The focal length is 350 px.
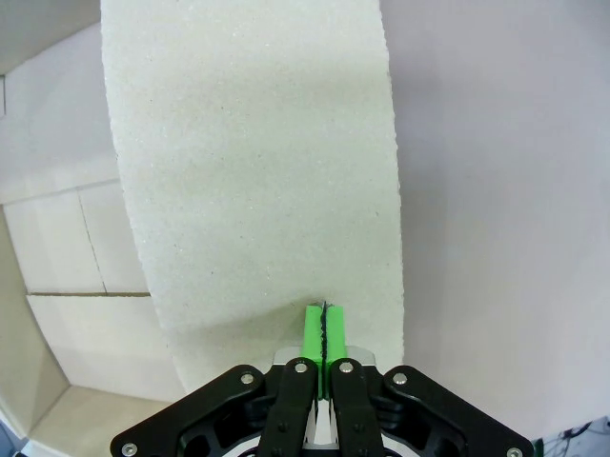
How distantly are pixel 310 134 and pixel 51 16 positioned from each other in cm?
22.3

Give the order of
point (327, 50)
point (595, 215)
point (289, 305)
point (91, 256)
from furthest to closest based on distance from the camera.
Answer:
point (91, 256) > point (595, 215) > point (289, 305) > point (327, 50)

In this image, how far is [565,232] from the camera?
20.7cm

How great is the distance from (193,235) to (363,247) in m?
0.069

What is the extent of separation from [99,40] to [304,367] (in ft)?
0.851

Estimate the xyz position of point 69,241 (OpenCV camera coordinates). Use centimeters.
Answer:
(-20.5, 0.4, 25.1)

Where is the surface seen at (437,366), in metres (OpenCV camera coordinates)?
(0.106, 0.104, 0.252)

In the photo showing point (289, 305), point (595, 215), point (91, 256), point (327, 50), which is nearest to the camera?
point (327, 50)

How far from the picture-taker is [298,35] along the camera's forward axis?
119mm

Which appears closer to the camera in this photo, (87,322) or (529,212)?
(529,212)

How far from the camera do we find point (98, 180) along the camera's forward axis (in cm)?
23.1

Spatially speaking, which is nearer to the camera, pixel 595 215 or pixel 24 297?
pixel 595 215

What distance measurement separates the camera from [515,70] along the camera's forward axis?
0.178 m

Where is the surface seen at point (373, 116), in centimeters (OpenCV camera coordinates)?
(2.6, -4.7, 12.8)

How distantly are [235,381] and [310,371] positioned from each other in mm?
23

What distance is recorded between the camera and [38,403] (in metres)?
0.259

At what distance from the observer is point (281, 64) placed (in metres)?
0.123

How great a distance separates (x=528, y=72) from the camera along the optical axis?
17.7cm

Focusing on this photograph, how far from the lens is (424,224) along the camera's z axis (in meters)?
0.218

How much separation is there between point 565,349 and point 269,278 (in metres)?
0.280

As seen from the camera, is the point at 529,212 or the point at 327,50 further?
the point at 529,212

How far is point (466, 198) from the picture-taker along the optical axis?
0.686ft

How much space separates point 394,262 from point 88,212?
0.773 ft
